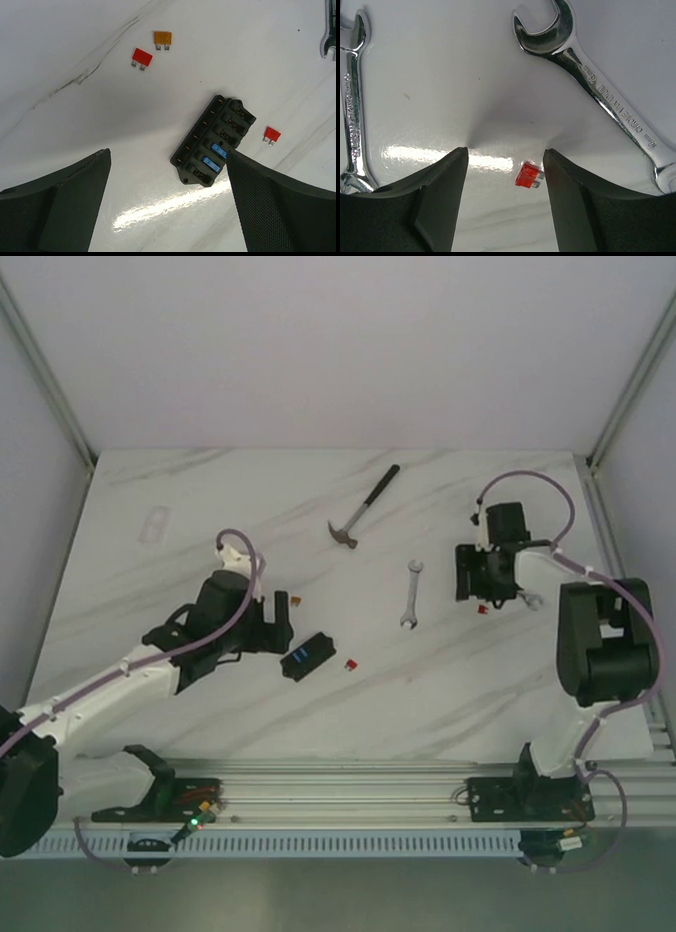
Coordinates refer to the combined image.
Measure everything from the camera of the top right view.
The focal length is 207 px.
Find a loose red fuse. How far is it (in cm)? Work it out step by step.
Pixel: (529, 176)
Edges: (519, 172), (539, 181)
Size in the image = √((539 - 519)² + (181 - 172)²) = 22 px
Physical size ≈ 1.8 cm
Distance = focal length · physical size / size in the image = 207 · 1.8 / 22 = 16.9 cm
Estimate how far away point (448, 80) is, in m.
0.137
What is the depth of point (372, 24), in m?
0.127
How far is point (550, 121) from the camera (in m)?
0.142
